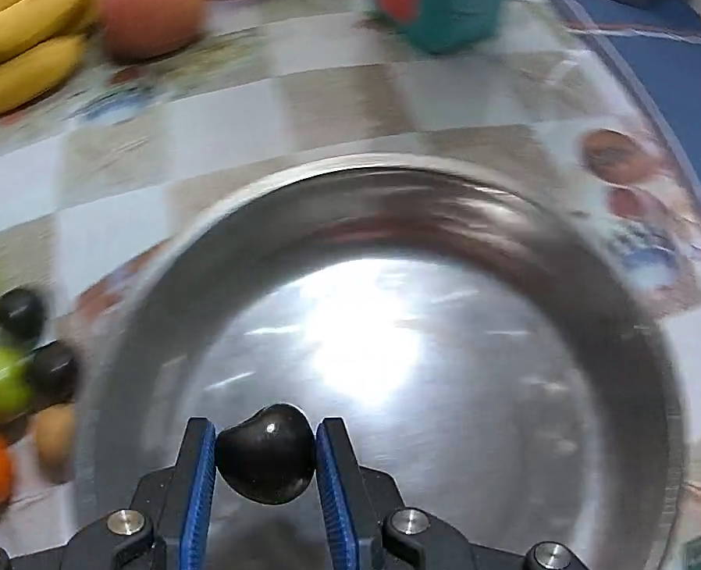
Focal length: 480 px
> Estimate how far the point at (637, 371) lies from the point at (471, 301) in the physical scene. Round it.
8 cm
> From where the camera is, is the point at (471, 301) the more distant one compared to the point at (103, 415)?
yes
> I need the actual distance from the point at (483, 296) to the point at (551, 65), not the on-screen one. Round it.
18 cm
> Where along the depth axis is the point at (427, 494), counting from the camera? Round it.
17 cm
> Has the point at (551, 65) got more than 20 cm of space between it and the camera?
yes
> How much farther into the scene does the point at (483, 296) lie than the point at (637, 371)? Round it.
4 cm
